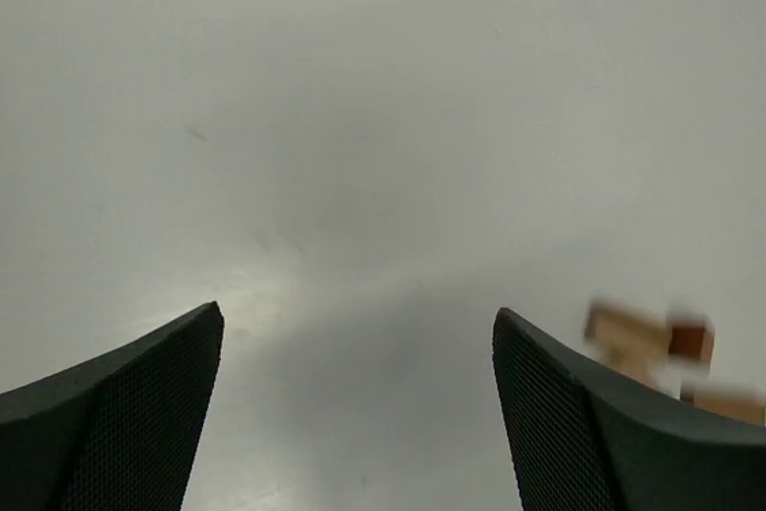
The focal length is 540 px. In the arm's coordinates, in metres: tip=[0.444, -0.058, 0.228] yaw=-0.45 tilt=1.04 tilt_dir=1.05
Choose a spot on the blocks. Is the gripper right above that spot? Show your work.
Blocks: at (650, 346)
Where the gripper would land: (330, 327)
Error right in the picture: about 0.232 m
Error up in the picture: about -0.011 m
Picture right, in the arm's axes = (cos(yaw), sin(yaw)) = (cos(-0.45), sin(-0.45)) = (0.900, -0.435)
Picture up, in the arm's axes = (-sin(yaw), cos(yaw)) = (0.435, 0.900)
Move = error right * picture right + error up * picture up = 0.232 * (0.900, -0.435) + (-0.011) * (0.435, 0.900) = (0.204, -0.111) m
Goal = tip + move = (0.444, -0.058) + (0.204, -0.111) = (0.648, -0.169) m
Length of the move = sqrt(0.204^2 + (-0.111)^2) = 0.232 m
Lined up (within 0.02 m)? 0.232 >= 0.02, so no
